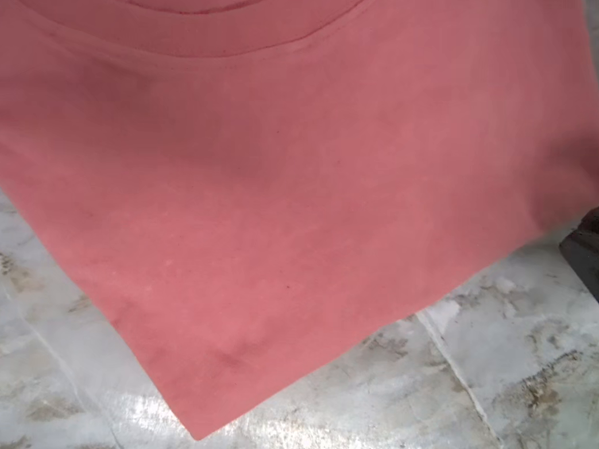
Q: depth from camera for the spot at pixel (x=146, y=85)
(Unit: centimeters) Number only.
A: 16.3
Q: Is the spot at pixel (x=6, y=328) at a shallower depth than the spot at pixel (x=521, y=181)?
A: Yes.
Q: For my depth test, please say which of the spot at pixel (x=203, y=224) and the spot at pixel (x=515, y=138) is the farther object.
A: spot at pixel (x=515, y=138)
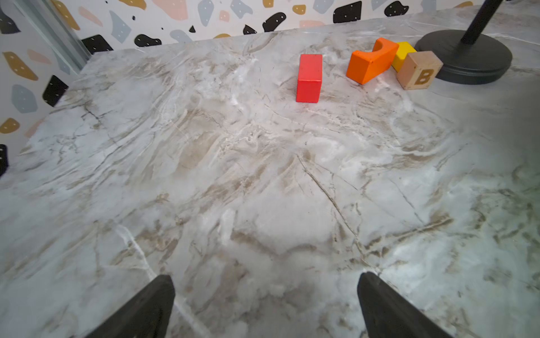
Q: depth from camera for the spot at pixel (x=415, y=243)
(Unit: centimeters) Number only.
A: 14.5
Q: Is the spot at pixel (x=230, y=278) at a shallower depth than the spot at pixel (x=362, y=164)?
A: Yes.
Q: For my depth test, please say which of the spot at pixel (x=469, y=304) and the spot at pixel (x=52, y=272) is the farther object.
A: spot at pixel (x=52, y=272)
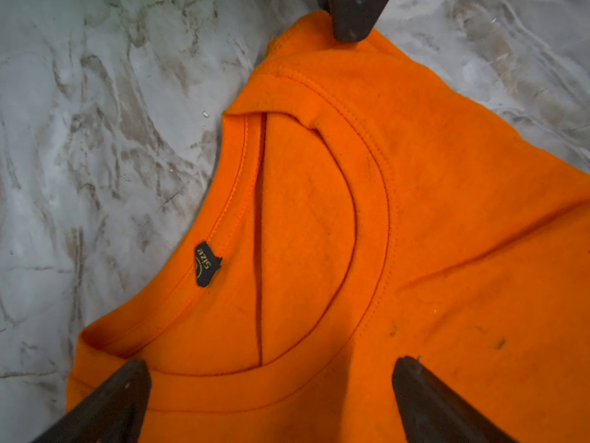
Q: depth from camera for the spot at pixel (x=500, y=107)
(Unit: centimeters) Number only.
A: 14.7
